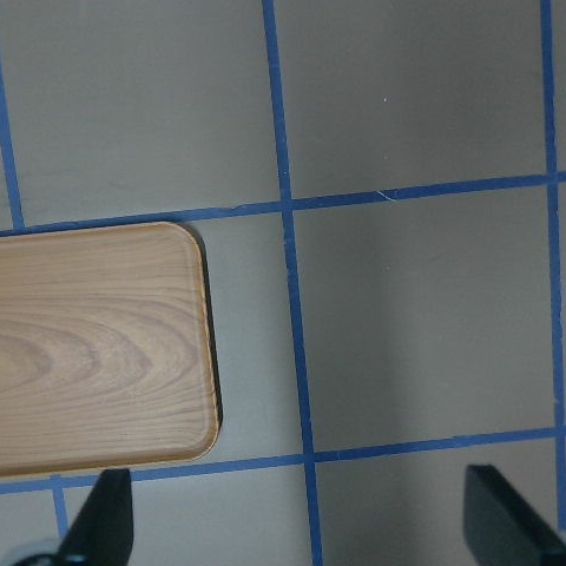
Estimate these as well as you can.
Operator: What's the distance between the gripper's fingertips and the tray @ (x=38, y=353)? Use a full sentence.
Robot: Measured from the fingertips, the tray @ (x=38, y=353) is 407 millimeters away.
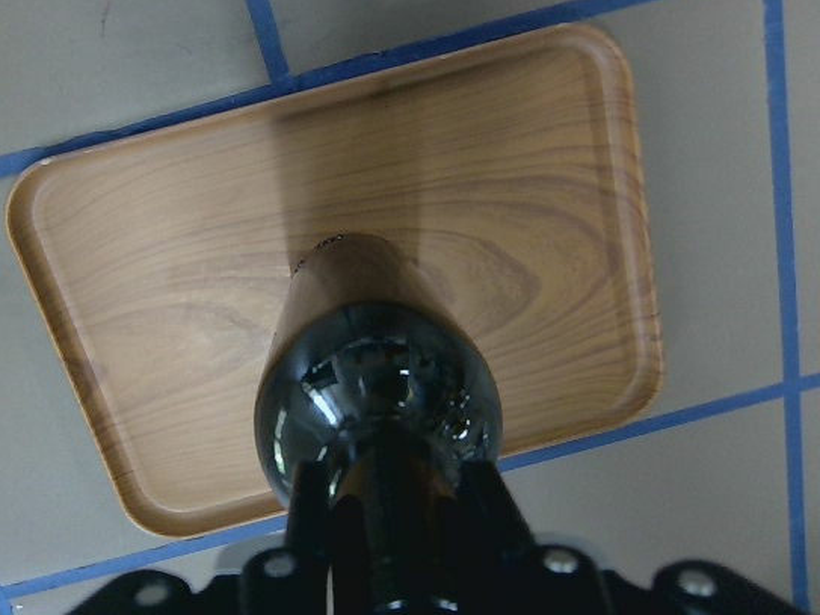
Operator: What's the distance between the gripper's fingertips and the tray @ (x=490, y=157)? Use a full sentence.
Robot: Measured from the fingertips, the tray @ (x=490, y=157) is 230 millimeters away.
